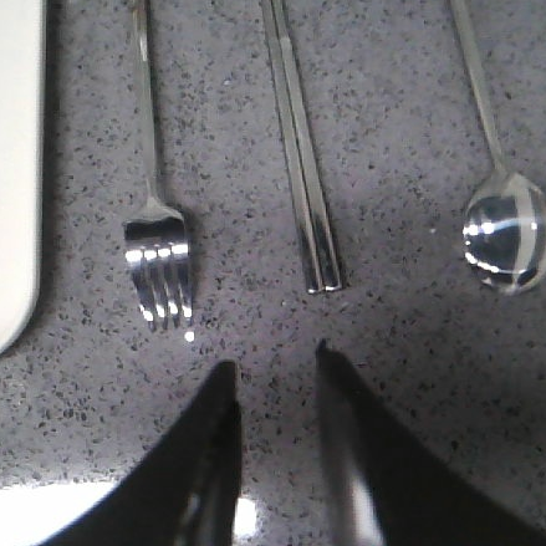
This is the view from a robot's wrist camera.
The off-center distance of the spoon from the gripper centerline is 9 centimeters to the right.
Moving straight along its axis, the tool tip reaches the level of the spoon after 13 centimeters.
